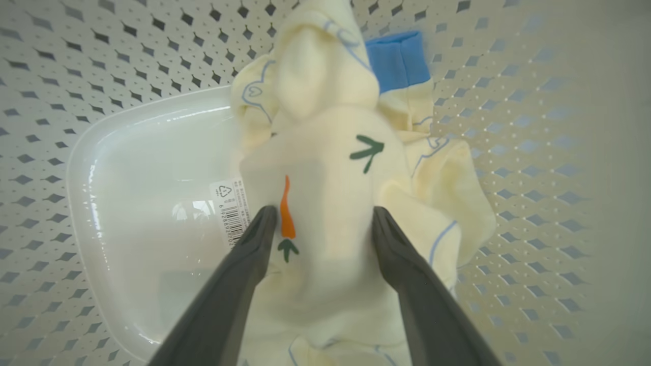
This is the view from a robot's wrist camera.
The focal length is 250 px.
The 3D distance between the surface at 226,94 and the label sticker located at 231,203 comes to 7.5cm.
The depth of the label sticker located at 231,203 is 17.9cm.
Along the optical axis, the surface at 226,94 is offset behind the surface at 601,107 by 7.8cm.
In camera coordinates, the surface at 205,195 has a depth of 17.4cm.
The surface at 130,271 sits 16.7cm from the camera.
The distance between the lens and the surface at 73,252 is 15.8cm.
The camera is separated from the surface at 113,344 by 16.6cm.
